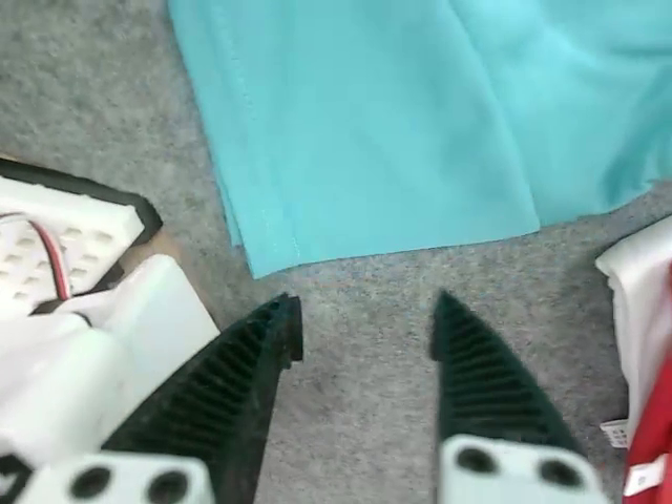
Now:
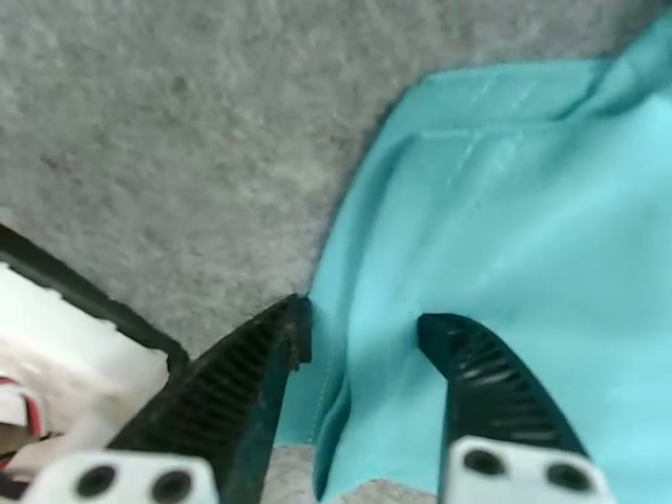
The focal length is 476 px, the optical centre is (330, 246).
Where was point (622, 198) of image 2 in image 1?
out of view
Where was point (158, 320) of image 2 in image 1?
[115, 181]
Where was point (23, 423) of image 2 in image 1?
[53, 294]
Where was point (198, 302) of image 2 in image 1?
[135, 151]
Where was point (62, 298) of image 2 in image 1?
[46, 187]
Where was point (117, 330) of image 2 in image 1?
[92, 197]
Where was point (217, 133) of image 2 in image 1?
[84, 5]
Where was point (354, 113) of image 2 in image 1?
out of view
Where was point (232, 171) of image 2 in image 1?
[106, 29]
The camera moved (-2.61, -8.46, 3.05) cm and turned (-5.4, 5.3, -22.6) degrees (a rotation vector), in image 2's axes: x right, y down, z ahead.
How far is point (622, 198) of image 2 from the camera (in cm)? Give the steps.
Same point in image 1: out of view, so can't triangulate
Estimated depth ~ 9.2 cm
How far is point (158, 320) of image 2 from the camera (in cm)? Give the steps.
Same point in image 1: (115, 181)
Lens distortion: small
Corrected for the turn = (115, 181) rotated by (5.4, -5.3, 22.6) degrees = (109, 39)
Disparity in y = 39 - 320 = -281 px
Pixels from centre = 39 - 246 = -207 px
Depth = (focal length * move down - pixels from centre * move ahead) / disparity = (476 * (-8.46) - (-207) * 3.05) / (-281) = (-4026.96 - (-631.35)) / (-281) = -3395.61 / (-281) = 12.1 cm
